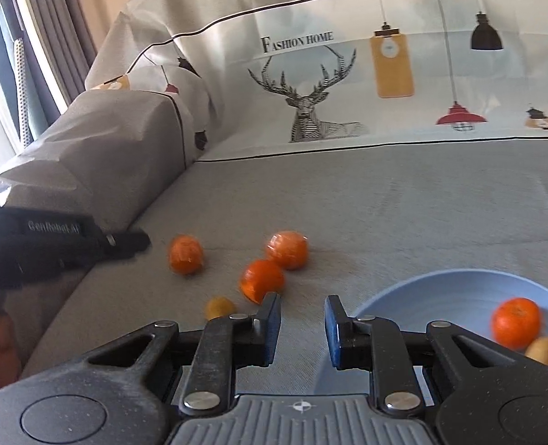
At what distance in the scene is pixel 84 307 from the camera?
315 millimetres

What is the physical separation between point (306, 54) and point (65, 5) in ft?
2.595

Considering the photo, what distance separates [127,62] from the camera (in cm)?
61.1

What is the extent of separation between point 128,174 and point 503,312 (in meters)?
0.431

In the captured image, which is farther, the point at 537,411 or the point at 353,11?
the point at 353,11

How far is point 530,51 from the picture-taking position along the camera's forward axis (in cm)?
38.4

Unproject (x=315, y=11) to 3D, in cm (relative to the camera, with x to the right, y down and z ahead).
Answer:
(6.3, -35.7, 49.2)

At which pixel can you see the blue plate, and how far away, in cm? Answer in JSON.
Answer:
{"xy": [443, 286], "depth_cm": 22.4}

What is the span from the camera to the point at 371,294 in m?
0.267

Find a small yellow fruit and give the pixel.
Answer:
[220, 307]

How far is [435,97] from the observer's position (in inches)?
18.82

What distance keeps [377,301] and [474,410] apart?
184 millimetres

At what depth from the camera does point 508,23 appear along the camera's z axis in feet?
1.251

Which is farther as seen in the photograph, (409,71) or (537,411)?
(409,71)

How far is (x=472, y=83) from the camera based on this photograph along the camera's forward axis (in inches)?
17.61

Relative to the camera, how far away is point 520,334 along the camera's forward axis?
6.60 inches

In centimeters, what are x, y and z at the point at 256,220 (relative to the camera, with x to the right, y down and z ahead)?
(-2.0, -0.3, 39.3)

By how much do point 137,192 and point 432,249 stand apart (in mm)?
365

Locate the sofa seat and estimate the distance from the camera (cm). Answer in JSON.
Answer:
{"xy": [420, 213], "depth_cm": 32.5}

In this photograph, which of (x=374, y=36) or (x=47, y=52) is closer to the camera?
(x=374, y=36)
